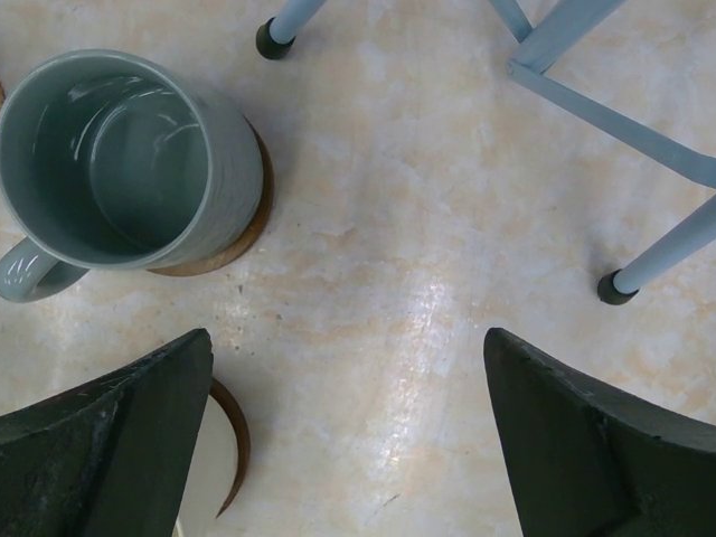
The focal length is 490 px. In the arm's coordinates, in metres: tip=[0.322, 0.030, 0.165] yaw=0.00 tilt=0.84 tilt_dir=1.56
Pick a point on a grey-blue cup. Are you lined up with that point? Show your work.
Grey-blue cup: pixel (128, 157)
Where the gripper would land, going straight down: (347, 298)
Offset right in the image ≈ -0.126 m
Offset up in the image ≈ 0.082 m
Image right, in the arm's axes = (cos(yaw), sin(yaw)) = (cos(0.00), sin(0.00)) = (1.000, 0.000)
Image up, in the arm's axes = (-sin(yaw), cos(yaw)) = (0.000, 1.000)
Move = offset right · image right + offset up · image up = -0.126 · (1.000, 0.000) + 0.082 · (0.000, 1.000) = (-0.126, 0.082) m
New position = tip + move = (0.322, 0.030) + (-0.126, 0.082) = (0.196, 0.112) m
Distance to move = √((-0.126)² + 0.082²) = 0.150 m
Lined up (within 0.02 m)? 0.150 ≥ 0.02, so no
